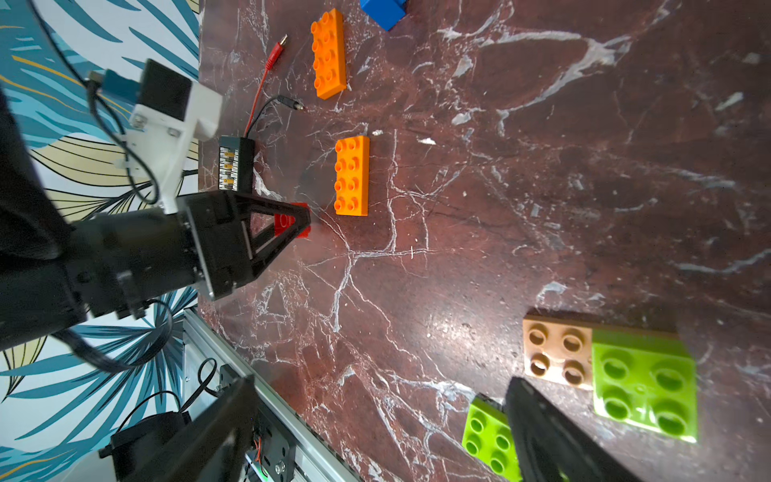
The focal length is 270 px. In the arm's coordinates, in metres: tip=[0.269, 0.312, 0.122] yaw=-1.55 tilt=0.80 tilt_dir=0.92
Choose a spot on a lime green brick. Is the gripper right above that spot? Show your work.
Lime green brick: pixel (645, 384)
Going straight down, the gripper lands at: (484, 317)
Error right in the image ≈ 0.076 m
Error up in the image ≈ -0.007 m
Image right, in the arm's axes = (cos(yaw), sin(yaw)) = (cos(-1.55), sin(-1.55)) = (0.021, -1.000)
Image up, in the arm's axes = (-sin(yaw), cos(yaw)) = (1.000, 0.021)
Move = error right × image right + error up × image up = 0.076 × (0.021, -1.000) + (-0.007) × (1.000, 0.021) = (-0.005, -0.076) m
New position = tip + move = (0.269, 0.312) + (-0.005, -0.076) = (0.264, 0.236) m
Distance to move = √((-0.005)² + (-0.076)²) = 0.076 m
Lined up (within 0.02 m)? 0.076 ≥ 0.02, so no
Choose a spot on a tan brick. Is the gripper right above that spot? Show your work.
Tan brick: pixel (557, 354)
Going straight down, the gripper lands at: (484, 317)
Error right in the image ≈ 0.043 m
Error up in the image ≈ -0.010 m
Image right, in the arm's axes = (cos(yaw), sin(yaw)) = (cos(-1.55), sin(-1.55)) = (0.021, -1.000)
Image up, in the arm's axes = (-sin(yaw), cos(yaw)) = (1.000, 0.021)
Move = error right × image right + error up × image up = 0.043 × (0.021, -1.000) + (-0.010) × (1.000, 0.021) = (-0.009, -0.043) m
New position = tip + move = (0.269, 0.312) + (-0.009, -0.043) = (0.260, 0.269) m
Distance to move = √((-0.009)² + (-0.043)²) = 0.044 m
Lined up (within 0.02 m)? 0.044 ≥ 0.02, so no
